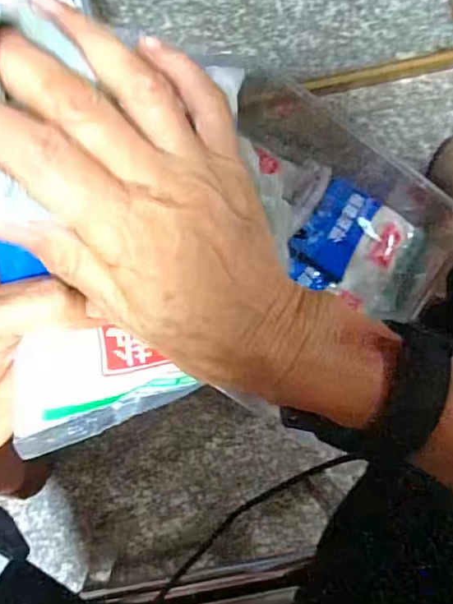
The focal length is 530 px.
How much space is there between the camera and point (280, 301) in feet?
0.702

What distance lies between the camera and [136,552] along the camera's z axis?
2.126 ft

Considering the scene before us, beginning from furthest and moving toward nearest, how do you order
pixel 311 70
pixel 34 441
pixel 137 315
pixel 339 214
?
pixel 311 70
pixel 339 214
pixel 34 441
pixel 137 315

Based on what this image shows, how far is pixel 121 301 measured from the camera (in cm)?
19.6

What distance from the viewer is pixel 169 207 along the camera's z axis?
18.4 centimetres

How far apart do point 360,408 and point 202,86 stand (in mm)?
139

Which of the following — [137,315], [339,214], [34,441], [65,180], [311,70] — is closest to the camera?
[65,180]

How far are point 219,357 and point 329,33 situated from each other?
617 millimetres

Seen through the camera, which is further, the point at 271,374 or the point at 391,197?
the point at 391,197

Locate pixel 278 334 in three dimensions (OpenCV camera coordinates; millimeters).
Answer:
(20, 14, 209)

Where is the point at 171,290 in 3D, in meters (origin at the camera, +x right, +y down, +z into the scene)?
(-0.020, -0.004, 0.192)

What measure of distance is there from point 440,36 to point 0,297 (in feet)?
2.294

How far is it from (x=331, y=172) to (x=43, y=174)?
0.496 meters

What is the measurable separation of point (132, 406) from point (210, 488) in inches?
17.54

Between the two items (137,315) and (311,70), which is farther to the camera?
(311,70)

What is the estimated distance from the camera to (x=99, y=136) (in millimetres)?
177

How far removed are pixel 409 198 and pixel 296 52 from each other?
0.783ft

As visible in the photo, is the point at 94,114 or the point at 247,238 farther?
the point at 247,238

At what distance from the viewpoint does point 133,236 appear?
7.15 inches

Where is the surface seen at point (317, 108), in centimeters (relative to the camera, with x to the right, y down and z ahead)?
(11.4, -24.1, 68.3)

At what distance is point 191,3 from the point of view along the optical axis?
67.1 cm

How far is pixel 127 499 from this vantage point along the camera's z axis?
64.8 centimetres

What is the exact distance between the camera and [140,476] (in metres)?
0.650
